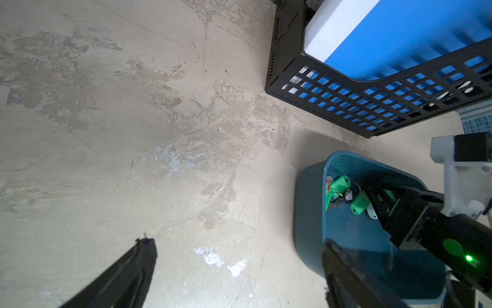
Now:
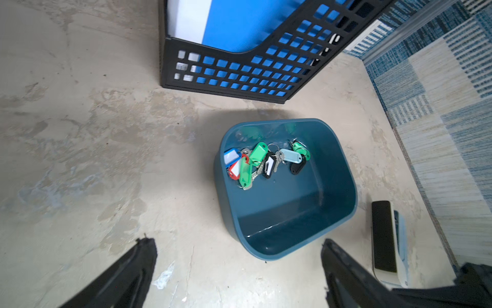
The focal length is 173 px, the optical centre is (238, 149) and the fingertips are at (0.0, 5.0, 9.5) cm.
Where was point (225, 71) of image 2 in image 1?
[331, 93]
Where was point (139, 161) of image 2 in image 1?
[238, 153]
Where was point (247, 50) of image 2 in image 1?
[366, 80]
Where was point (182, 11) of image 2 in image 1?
[322, 32]
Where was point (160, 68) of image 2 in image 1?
[271, 75]
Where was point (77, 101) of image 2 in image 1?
[204, 87]
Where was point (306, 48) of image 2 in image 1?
[430, 92]
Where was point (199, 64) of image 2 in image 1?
[312, 82]
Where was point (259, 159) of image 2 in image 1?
[338, 192]
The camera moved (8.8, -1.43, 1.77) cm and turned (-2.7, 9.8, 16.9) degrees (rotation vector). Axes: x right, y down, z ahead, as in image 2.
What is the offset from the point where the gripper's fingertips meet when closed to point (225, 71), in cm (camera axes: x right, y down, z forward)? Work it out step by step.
In image 1: (331, 93)
Lens distortion: small
Without the rotation = (331, 93) rotated by (2.7, -9.8, -16.9) degrees = (278, 68)
Disparity in x = 278 - 225 = 53 px
Pixels from centre = 278 - 238 = 40 px
Depth = (focal length · move right - pixels from centre · move ahead) / disparity = (173 · 8.8 - 40 · 1.77) / 53 = (1522.4 - 70.8) / 53 = 1451.6 / 53 = 27.4 cm
Right of the camera ≈ -2.1 cm
Down from the camera ≈ -11.6 cm
Offset = (right, down, depth) - fingertips = (-2.1, -11.6, 27.4) - (0.0, 5.0, 9.5) = (-2.1, -16.6, 17.9) cm
If I closed now, would that point be between the fingertips? no
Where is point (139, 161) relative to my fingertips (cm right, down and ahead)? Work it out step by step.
In image 1: (238, 153)
Lens distortion: small
Without the rotation = (238, 153) rotated by (2.7, -9.8, -16.9) degrees = (209, 149)
Disparity in x = 209 - 139 = 70 px
Pixels from centre = 209 - 238 = -29 px
Depth = (focal length · move right - pixels from centre · move ahead) / disparity = (173 · 8.8 - (-29) · 1.77) / 70 = (1522.4 - (-51.33)) / 70 = 1573.73 / 70 = 22.5 cm
Right of the camera ≈ -12.9 cm
Down from the camera ≈ 1.4 cm
Offset = (right, down, depth) - fingertips = (-12.9, 1.4, 22.5) - (0.0, 5.0, 9.5) = (-12.9, -3.6, 13.0) cm
If I closed now, would that point be between the fingertips? no
